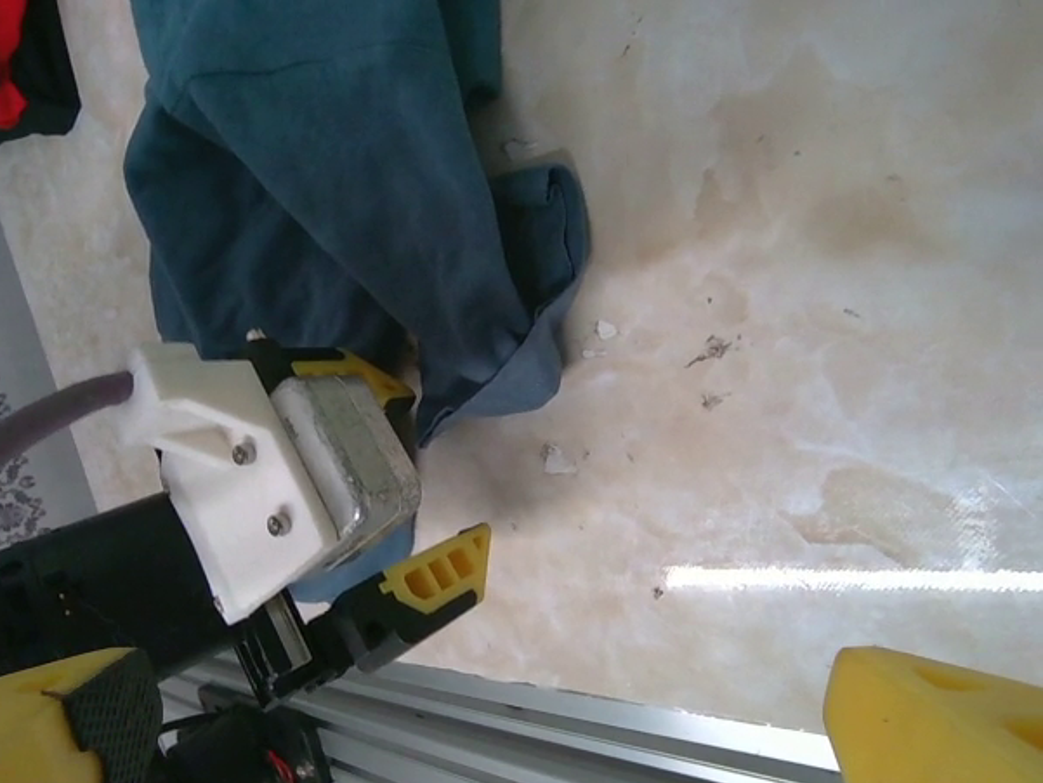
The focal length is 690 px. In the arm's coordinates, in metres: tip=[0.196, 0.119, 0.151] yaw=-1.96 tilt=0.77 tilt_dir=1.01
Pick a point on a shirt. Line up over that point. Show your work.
Shirt: at (332, 174)
Where the gripper would land: (839, 432)
Gap right in the image: about -0.162 m
Gap up in the image: about 0.070 m
Image right, in the arm's axes = (cos(yaw), sin(yaw)) = (cos(-1.96), sin(-1.96)) = (-0.379, -0.925)
Image up, in the arm's axes = (-sin(yaw), cos(yaw)) = (0.925, -0.379)
Move = gap right * image right + gap up * image up = -0.162 * (-0.379, -0.925) + 0.070 * (0.925, -0.379) = (0.126, 0.123) m
Target = tip + move = (0.196, 0.119) + (0.126, 0.123) = (0.322, 0.242) m
Length of the move = sqrt(0.126^2 + 0.123^2) = 0.176 m
Lined up already (within 0.02 m)? 0.176 >= 0.02, so no
